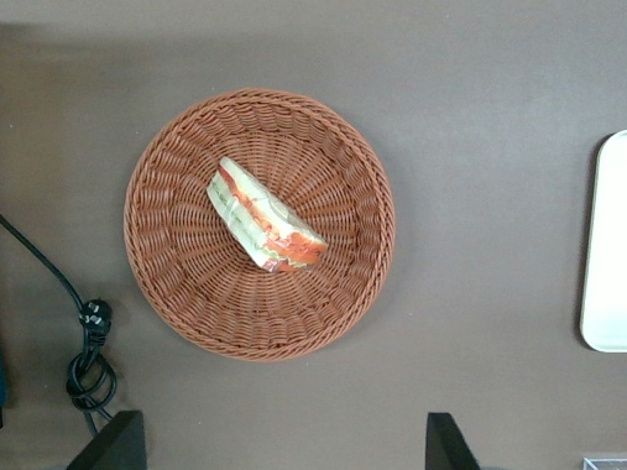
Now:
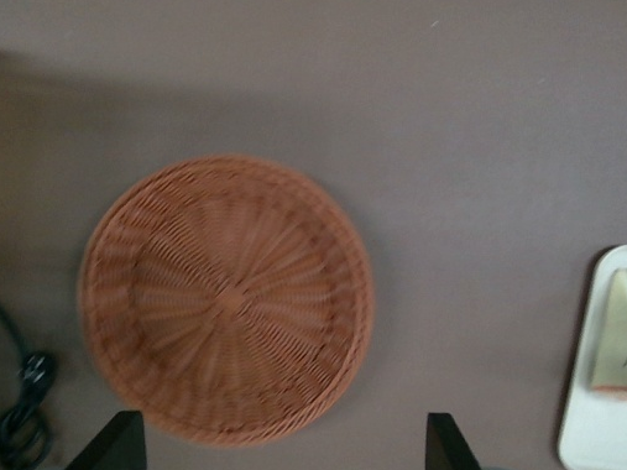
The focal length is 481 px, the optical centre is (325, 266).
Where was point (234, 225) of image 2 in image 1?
[256, 158]
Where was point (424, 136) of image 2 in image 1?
[423, 52]
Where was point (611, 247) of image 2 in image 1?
[611, 135]
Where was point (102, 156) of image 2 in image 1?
[125, 111]
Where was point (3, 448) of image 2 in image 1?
[74, 391]
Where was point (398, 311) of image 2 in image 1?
[418, 220]
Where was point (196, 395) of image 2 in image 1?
[241, 320]
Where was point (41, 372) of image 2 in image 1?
[98, 319]
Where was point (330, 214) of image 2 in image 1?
[345, 132]
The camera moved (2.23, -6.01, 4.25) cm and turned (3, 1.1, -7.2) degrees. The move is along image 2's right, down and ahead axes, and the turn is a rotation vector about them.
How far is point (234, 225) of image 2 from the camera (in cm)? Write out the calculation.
Match in image 1: (256, 158)
Lens distortion: small
Corrected for the turn = (256, 158) rotated by (-3, -1.1, 7.2) degrees = (260, 176)
Disparity in y = 176 - 225 = -49 px
Pixels from centre = 176 - 266 = -90 px
Depth = (focal length * move down - pixels from centre * move ahead) / disparity = (481 * (-6.01) - (-90) * 4.25) / (-49) = (-2890.81 - (-382.5)) / (-49) = -2508.31 / (-49) = 51.2 cm
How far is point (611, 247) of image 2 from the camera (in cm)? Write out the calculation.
Match in image 1: (611, 135)
Lens distortion: small
Corrected for the turn = (611, 135) rotated by (-3, -1.1, 7.2) degrees = (608, 198)
Disparity in y = 198 - 247 = -49 px
Pixels from centre = 198 - 266 = -68 px
Depth = (focal length * move down - pixels from centre * move ahead) / disparity = (481 * (-6.01) - (-68) * 4.25) / (-49) = (-2890.81 - (-289)) / (-49) = -2601.81 / (-49) = 53.1 cm
